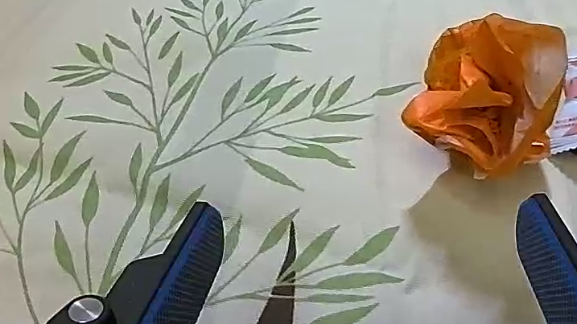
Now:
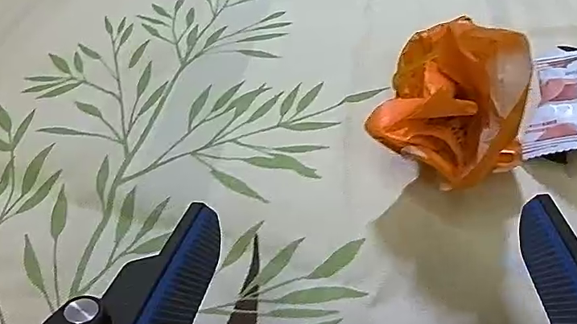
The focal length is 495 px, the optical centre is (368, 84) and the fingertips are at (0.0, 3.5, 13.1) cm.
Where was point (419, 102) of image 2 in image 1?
[454, 94]
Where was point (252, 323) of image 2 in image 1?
[289, 308]
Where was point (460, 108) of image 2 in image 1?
[496, 99]
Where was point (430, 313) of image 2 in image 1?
[462, 298]
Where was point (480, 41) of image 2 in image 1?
[514, 35]
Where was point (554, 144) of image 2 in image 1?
out of view
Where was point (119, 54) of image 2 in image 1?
[148, 45]
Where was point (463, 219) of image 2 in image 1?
[494, 207]
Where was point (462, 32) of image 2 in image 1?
[497, 26]
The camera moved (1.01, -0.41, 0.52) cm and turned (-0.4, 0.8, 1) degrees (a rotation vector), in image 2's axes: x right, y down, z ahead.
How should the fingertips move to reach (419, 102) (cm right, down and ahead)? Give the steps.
Match in image 1: (454, 94)
Lens distortion: small
Without the rotation = (454, 94) rotated by (0.4, -0.8, -1) degrees = (447, 89)
Shift in x = 447 - 419 = 28 px
Pixels from centre = 447 - 368 = 79 px
Depth = (focal length × move right - pixels from centre × move ahead) / shift = (495 × 1.01 - 79 × 0.52) / 28 = (499.95 - 41.08) / 28 = 458.87 / 28 = 16.4 cm
Right of the camera = (x - centre x) × depth / focal length = (419 - 368) × 16.4 / 495 = 1.7 cm
Down from the camera = (y - centre y) × depth / focal length = (102 - 84) × 16.4 / 495 = 0.6 cm
Offset = (right, down, depth) - fingertips = (1.7, 0.6, 16.4) - (0.0, 3.5, 13.1) = (1.7, -2.9, 3.3) cm
Would closing now pinch that exact spot? no
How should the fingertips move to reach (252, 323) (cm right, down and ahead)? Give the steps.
Match in image 1: (289, 308)
Lens distortion: too large to triangulate
Depth ≈ 13.5 cm
Right of the camera ≈ -3.5 cm
Down from the camera ≈ 7.3 cm
Offset = (right, down, depth) - fingertips = (-3.5, 7.3, 13.5) - (0.0, 3.5, 13.1) = (-3.5, 3.8, 0.4) cm
Would closing now pinch that exact spot? no
